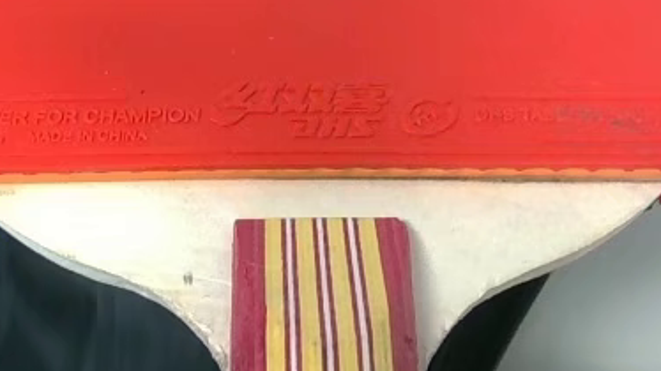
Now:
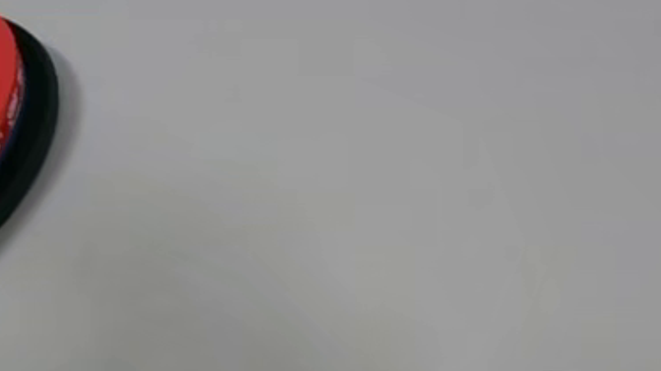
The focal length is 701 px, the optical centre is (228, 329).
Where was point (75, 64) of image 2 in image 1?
out of view
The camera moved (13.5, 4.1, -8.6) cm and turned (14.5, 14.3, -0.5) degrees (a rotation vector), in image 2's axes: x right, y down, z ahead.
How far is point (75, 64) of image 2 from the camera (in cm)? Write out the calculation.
Match in image 1: out of view, so can't triangulate
Depth by eye ~ 30.3 cm
